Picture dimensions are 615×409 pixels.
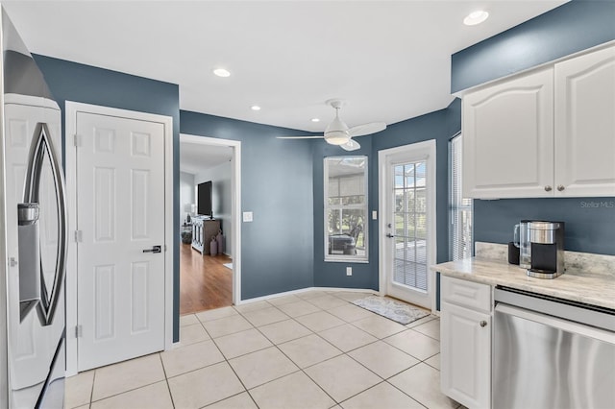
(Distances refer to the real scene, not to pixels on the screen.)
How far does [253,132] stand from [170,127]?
142 centimetres

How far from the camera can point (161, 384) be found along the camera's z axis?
221cm

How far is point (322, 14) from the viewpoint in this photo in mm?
1778

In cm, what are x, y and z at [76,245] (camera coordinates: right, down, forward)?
(-183, 32, 234)

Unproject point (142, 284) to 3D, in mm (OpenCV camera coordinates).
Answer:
(-1449, 706, 2594)

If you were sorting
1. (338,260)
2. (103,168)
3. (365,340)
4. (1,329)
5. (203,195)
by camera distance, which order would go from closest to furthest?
(1,329)
(103,168)
(365,340)
(338,260)
(203,195)

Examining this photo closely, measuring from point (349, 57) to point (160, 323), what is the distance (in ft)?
9.18

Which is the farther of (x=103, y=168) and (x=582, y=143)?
(x=103, y=168)

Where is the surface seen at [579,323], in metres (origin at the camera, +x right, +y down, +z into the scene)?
(1.28, 0.56, 1.38)

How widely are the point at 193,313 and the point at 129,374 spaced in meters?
1.31

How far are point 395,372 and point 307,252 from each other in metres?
2.35

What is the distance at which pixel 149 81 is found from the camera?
105 inches

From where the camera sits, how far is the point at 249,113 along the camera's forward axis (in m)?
3.66

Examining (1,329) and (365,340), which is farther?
(365,340)

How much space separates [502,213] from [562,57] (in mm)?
1038

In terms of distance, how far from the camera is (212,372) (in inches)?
93.1

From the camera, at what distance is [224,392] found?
2127 mm

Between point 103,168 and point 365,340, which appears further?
point 365,340

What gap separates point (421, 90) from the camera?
9.71ft

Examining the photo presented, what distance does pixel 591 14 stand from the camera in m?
1.61

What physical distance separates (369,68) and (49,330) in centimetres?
258

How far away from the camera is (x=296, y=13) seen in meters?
1.77

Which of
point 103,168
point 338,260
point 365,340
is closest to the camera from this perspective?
point 103,168
